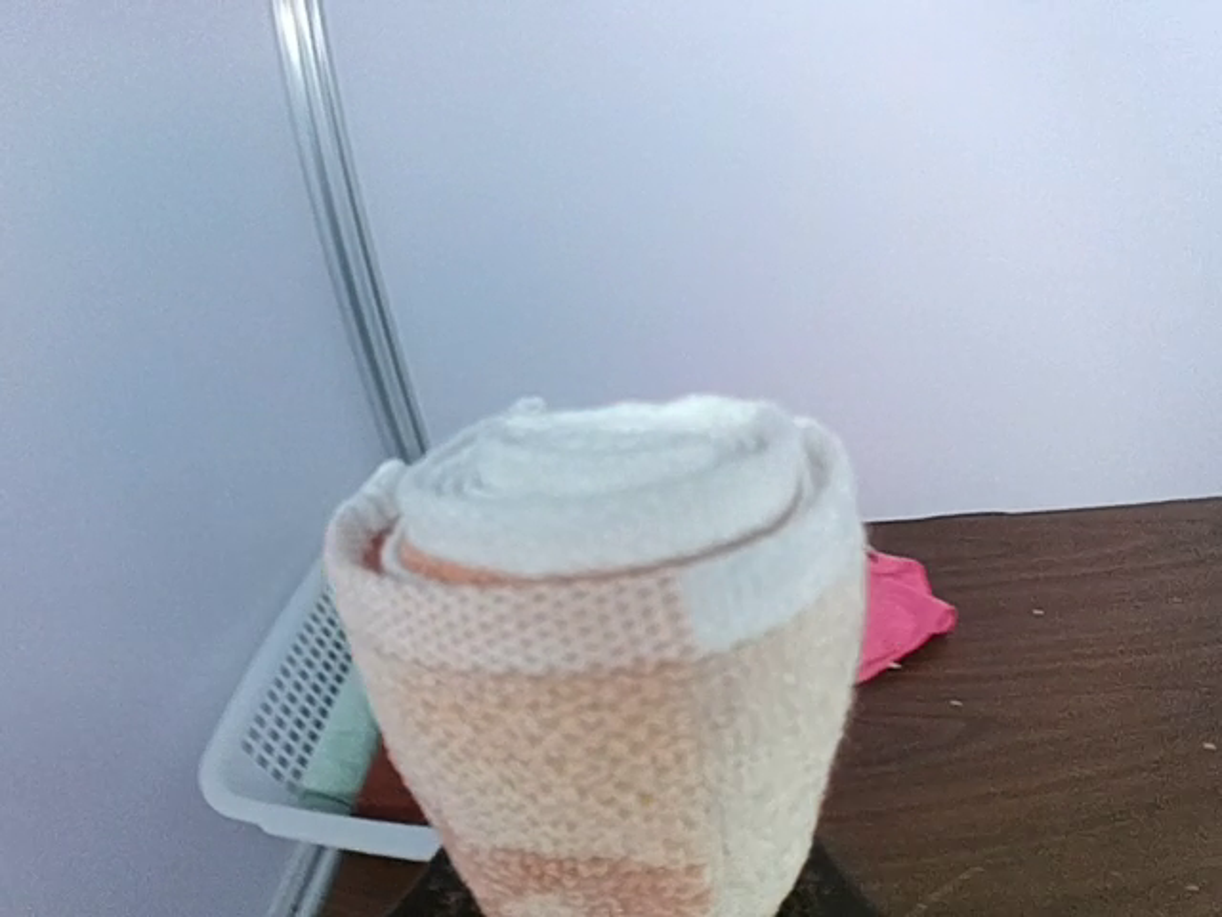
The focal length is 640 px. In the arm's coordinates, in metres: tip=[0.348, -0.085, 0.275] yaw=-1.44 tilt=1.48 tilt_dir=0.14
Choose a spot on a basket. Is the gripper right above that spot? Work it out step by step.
Basket: pixel (264, 740)
Where the gripper would land: below the picture
Error right in the picture ≈ -0.248 m
Error up in the picture ≈ 0.149 m
Picture right, in the arm's axes = (cos(yaw), sin(yaw)) = (cos(-1.44), sin(-1.44)) = (0.130, -0.991)
Picture up, in the arm's axes = (-sin(yaw), cos(yaw)) = (0.991, 0.130)
Move = error right × picture right + error up × picture up = -0.248 × (0.130, -0.991) + 0.149 × (0.991, 0.130) = (0.115, 0.265) m
Target = tip + move = (0.348, -0.085) + (0.115, 0.265) = (0.463, 0.180) m
Length of the move = √(0.115² + 0.265²) = 0.289 m
Lined up (within 0.02 m)? 0.289 ≥ 0.02, so no
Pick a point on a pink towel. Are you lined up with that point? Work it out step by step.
Pink towel: pixel (905, 612)
Where the gripper would land: below the picture
Error right in the picture ≈ 0.176 m
Error up in the picture ≈ 0.283 m
Picture right, in the arm's axes = (cos(yaw), sin(yaw)) = (cos(-1.44), sin(-1.44)) = (0.130, -0.991)
Picture up, in the arm's axes = (-sin(yaw), cos(yaw)) = (0.991, 0.130)
Move = error right × picture right + error up × picture up = 0.176 × (0.130, -0.991) + 0.283 × (0.991, 0.130) = (0.303, -0.138) m
Target = tip + move = (0.348, -0.085) + (0.303, -0.138) = (0.651, -0.223) m
Length of the move = √(0.303² + (-0.138)²) = 0.333 m
Lined up (within 0.02 m)? 0.333 ≥ 0.02, so no
